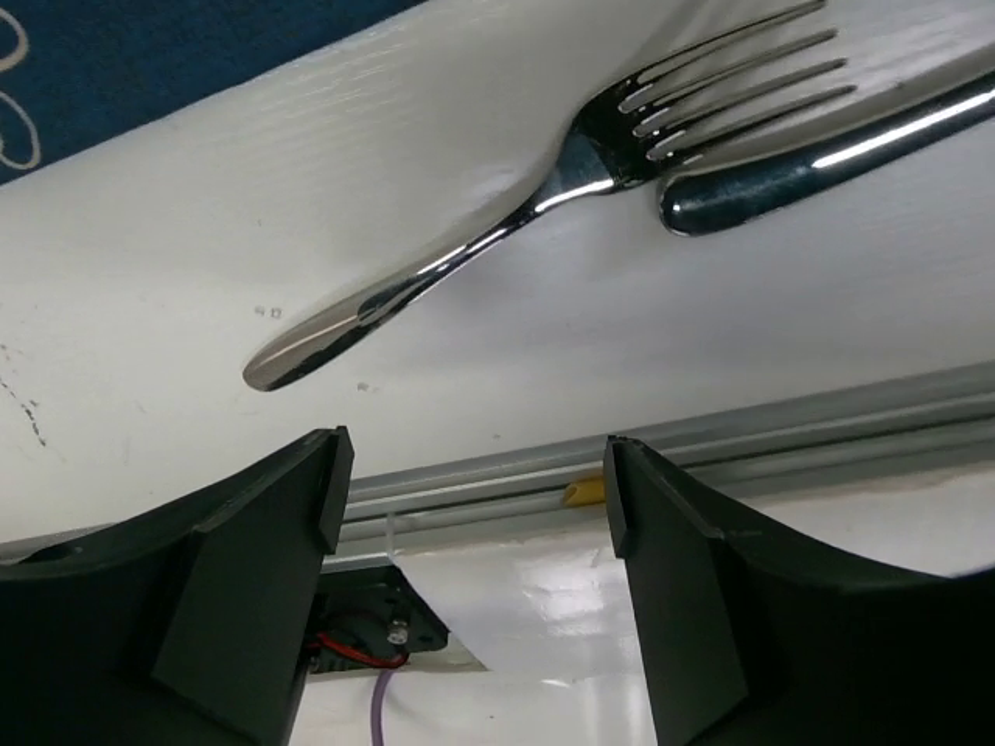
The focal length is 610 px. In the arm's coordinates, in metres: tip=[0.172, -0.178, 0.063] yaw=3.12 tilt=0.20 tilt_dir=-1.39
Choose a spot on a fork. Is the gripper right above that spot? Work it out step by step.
Fork: pixel (468, 250)
Going straight down, the gripper lands at: (486, 322)
Offset right in the picture: about -0.005 m
Offset up in the picture: about 0.027 m
Picture right, in the arm's axes = (cos(yaw), sin(yaw)) = (cos(3.12), sin(3.12)) = (-1.000, 0.022)
Picture up, in the arm's axes = (-sin(yaw), cos(yaw)) = (-0.022, -1.000)
Move = offset right * picture right + offset up * picture up = -0.005 * (-1.000, 0.022) + 0.027 * (-0.022, -1.000) = (0.004, -0.027) m
Target = tip + move = (0.172, -0.178) + (0.004, -0.027) = (0.176, -0.205) m
Length of the move = sqrt(0.004^2 + (-0.027)^2) = 0.027 m
Lined up (within 0.02 m)? 0.027 >= 0.02, so no
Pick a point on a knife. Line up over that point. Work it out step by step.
Knife: pixel (809, 163)
Going straight down, the gripper lands at: (486, 322)
Offset right in the picture: about 0.080 m
Offset up in the picture: about 0.056 m
Picture right, in the arm's axes = (cos(yaw), sin(yaw)) = (cos(3.12), sin(3.12)) = (-1.000, 0.022)
Picture up, in the arm's axes = (-sin(yaw), cos(yaw)) = (-0.022, -1.000)
Move = offset right * picture right + offset up * picture up = 0.080 * (-1.000, 0.022) + 0.056 * (-0.022, -1.000) = (-0.081, -0.054) m
Target = tip + move = (0.172, -0.178) + (-0.081, -0.054) = (0.091, -0.232) m
Length of the move = sqrt((-0.081)^2 + (-0.054)^2) = 0.097 m
Already lined up (within 0.02 m)? 0.097 >= 0.02, so no
